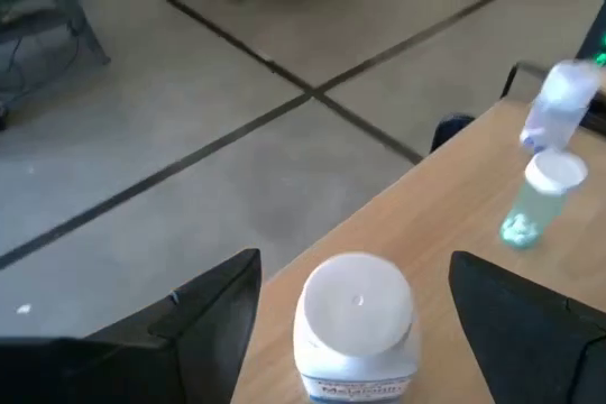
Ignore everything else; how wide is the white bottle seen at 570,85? 34 millimeters
